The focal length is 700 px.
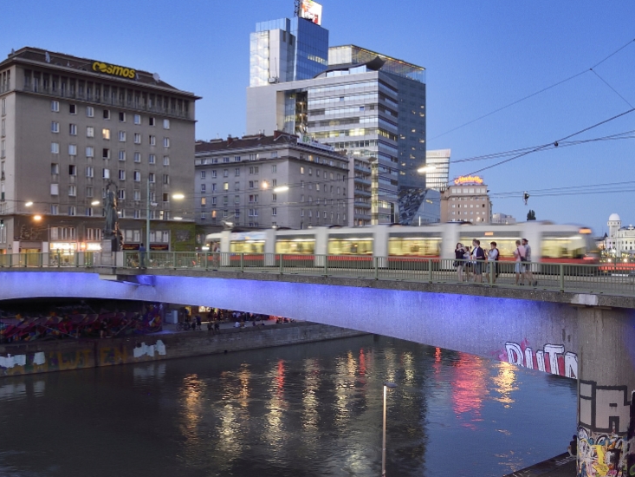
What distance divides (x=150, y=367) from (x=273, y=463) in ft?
84.6

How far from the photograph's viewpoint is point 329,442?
30461mm

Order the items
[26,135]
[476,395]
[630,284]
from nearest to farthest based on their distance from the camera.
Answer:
[630,284] → [476,395] → [26,135]

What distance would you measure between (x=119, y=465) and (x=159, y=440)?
3.81 m

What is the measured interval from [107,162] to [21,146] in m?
9.44

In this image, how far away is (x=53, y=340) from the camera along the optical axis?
5035 cm

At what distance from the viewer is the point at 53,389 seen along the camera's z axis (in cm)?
4298

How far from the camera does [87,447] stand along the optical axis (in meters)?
30.3

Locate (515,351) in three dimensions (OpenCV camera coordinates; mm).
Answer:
(6097, 3484, 21553)

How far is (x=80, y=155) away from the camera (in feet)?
241

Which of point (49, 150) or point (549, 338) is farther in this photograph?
point (49, 150)

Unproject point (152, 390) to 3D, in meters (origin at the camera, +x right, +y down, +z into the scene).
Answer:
(-10.17, 9.40, 42.79)

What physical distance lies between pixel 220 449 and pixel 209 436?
7.52ft

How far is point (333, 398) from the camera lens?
40029 millimetres

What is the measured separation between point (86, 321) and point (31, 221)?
21.4m

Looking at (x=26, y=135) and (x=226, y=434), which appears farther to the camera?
(x=26, y=135)

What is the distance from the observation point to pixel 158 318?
56817 mm

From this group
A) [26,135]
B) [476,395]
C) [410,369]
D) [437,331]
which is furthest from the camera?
[26,135]

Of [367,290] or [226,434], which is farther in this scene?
[226,434]

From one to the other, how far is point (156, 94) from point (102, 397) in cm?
4674

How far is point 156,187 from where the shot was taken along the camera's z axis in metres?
79.1

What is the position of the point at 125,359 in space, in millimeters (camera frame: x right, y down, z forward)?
(-14500, 9117, 52255)

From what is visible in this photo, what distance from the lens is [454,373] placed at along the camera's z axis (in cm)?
4776
